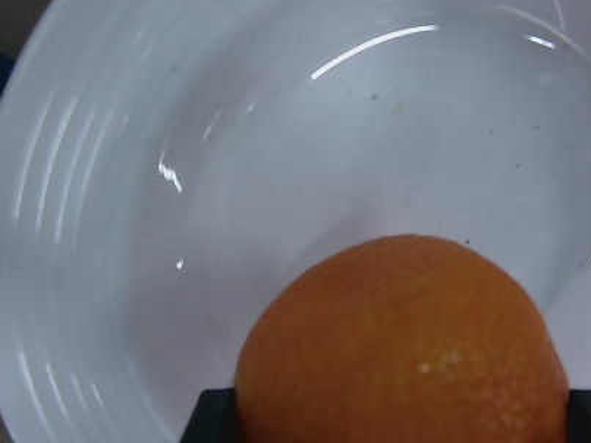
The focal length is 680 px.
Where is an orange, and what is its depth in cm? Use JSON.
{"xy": [404, 385], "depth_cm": 13.6}
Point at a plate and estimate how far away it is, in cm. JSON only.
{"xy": [511, 40], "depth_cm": 18.3}
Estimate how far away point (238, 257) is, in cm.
18.6
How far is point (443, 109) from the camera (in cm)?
19.2
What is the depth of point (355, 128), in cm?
18.6
